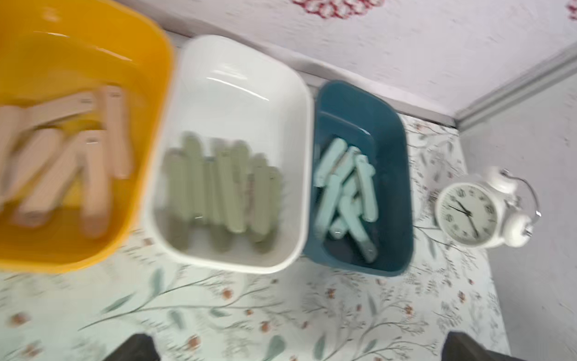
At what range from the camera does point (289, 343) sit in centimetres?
34.8

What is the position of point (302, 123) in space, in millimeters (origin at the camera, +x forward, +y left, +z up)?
(404, -18, 70)

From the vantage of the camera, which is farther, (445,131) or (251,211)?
(445,131)

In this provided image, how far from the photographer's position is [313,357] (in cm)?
35.5

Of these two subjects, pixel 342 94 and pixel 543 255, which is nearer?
pixel 342 94

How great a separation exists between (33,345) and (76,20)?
28.7cm

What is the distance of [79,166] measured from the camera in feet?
0.994

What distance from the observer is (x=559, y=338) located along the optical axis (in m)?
0.532

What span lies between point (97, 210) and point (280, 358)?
232 millimetres

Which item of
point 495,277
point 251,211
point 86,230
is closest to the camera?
point 86,230

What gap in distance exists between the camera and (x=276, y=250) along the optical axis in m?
0.347

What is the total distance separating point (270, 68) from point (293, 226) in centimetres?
19.4

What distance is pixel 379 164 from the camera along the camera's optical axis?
488 millimetres

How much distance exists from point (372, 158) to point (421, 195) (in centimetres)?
10.7

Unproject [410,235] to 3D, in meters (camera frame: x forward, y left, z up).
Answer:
(0.422, -0.170, -0.072)

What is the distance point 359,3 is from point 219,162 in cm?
26.7

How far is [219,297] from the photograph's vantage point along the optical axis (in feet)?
1.094

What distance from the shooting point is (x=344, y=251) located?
16.35 inches

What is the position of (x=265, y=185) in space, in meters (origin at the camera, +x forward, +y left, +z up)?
(0.372, 0.027, -0.005)

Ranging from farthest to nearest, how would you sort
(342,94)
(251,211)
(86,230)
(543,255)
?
(543,255)
(342,94)
(251,211)
(86,230)

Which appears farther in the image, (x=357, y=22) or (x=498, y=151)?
(x=498, y=151)

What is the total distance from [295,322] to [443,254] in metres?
0.278

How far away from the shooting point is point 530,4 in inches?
15.49
